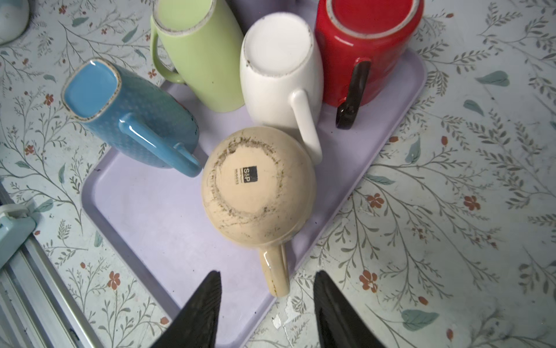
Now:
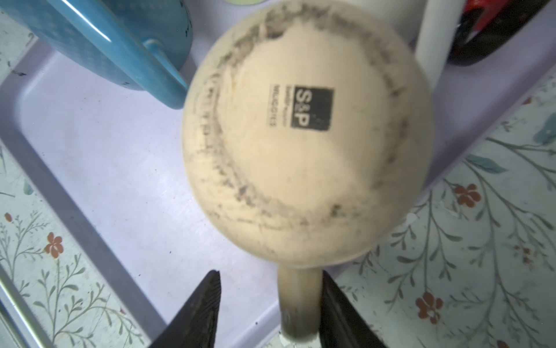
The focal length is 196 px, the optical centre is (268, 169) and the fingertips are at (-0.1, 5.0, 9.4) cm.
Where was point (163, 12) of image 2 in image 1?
[183, 128]
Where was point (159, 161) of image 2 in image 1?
[183, 210]
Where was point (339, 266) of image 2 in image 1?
[305, 262]
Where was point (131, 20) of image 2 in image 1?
[167, 136]
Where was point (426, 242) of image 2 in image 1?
[357, 235]
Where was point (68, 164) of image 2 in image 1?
[125, 221]
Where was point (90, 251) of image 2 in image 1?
[141, 277]
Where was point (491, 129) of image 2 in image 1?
[374, 159]
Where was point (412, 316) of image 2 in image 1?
[359, 289]
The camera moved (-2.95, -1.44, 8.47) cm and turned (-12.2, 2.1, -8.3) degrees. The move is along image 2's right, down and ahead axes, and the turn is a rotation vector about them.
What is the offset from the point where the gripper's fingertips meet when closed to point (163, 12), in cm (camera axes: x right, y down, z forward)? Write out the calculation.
Match in image 1: (183, 128)
Lens distortion: small, but non-square pixels can throw off triangulation
Depth ≈ 11.8 cm
Right of the camera ≈ -6.3 cm
Down from the camera ≈ -8.9 cm
Offset = (right, down, depth) - fingertips = (-6.3, -8.9, 11.8) - (-0.1, 5.0, 9.4) = (-6.2, -13.9, 2.4) cm
If I closed now, would that point be between the fingertips? no
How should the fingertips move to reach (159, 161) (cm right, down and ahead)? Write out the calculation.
Match in image 1: (183, 210)
Lens distortion: small
With the camera's turn undone = (183, 210) rotated by (12.2, -2.1, 8.3) degrees = (174, 155)
Shift in x = 174 - 159 = 15 px
Pixels from centre = 174 - 268 = -94 px
Depth = (focal length * move right - pixels from centre * move ahead) / shift = (196 * (-2.95) - (-94) * 8.47) / 15 = (-578.2 - (-796.18)) / 15 = 217.98 / 15 = 14.5 cm
Right of the camera = (x - centre x) * depth / focal length = (159 - 268) * 14.5 / 196 = -8.1 cm
Down from the camera = (y - centre y) * depth / focal length = (161 - 169) * 14.5 / 196 = -0.6 cm
Offset = (right, down, depth) - fingertips = (-8.1, -0.6, 14.5) - (-0.1, 5.0, 9.4) = (-8.0, -5.6, 5.1) cm
If I closed now, would that point be between the fingertips? no
